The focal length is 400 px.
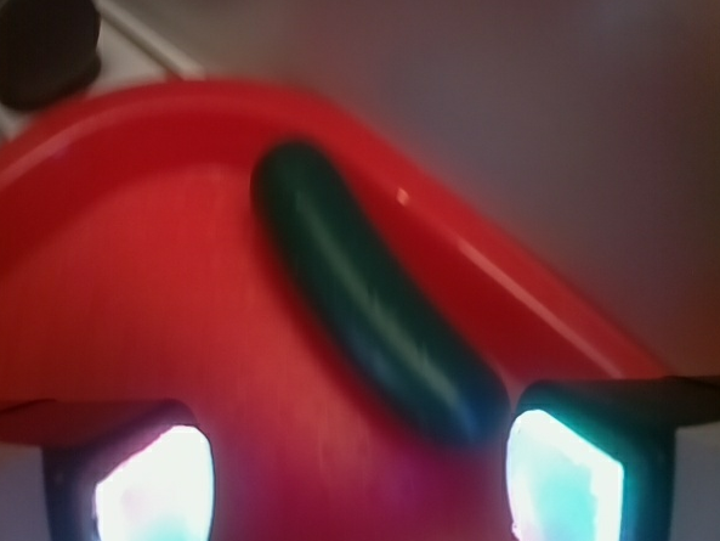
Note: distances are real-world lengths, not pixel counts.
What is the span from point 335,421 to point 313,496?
0.015 meters

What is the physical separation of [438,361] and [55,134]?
3.58 inches

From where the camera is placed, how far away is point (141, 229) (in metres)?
0.088

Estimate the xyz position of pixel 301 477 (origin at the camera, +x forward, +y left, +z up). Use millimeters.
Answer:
(76, 11, -40)

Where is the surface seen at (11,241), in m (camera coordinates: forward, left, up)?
(0.077, 0.073, 0.006)

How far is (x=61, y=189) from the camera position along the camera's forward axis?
0.081m

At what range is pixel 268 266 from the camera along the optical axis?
90 mm

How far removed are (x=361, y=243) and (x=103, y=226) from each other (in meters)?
0.058

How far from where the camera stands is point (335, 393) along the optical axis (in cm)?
8.3

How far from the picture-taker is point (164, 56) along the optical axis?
4.29 inches

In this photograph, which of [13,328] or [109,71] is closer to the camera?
[13,328]

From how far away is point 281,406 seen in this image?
80 millimetres

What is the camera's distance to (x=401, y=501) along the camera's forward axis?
77 mm

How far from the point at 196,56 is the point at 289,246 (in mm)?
69

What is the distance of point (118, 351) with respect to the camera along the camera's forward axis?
78mm

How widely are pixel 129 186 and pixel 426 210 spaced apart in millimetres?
69

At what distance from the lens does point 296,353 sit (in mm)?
84

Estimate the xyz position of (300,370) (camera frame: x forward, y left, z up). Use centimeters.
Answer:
(8.3, 1.2, -2.1)

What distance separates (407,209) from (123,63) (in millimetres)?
92
